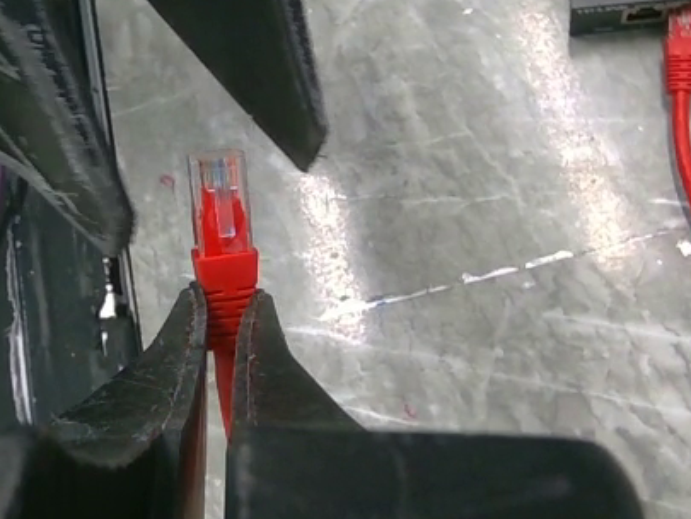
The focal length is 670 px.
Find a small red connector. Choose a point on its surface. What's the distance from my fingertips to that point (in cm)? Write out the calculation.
Where the fingertips would meet: pixel (227, 307), depth: about 14.9 cm
Small red connector: pixel (685, 46), depth: about 26.6 cm
Forward = object depth - fingertip depth = 26.6 - 14.9 = 11.7 cm
Right of the fingertips: about 17.9 cm
Down from the fingertips: about -8.9 cm
Total distance = sqrt(forward^2 + right^2 + down^2) = sqrt(11.7^2 + 17.9^2 + (-8.9)^2) = 23.2 cm
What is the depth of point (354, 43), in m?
0.341
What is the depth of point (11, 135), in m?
0.144
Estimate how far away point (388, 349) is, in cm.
30.5
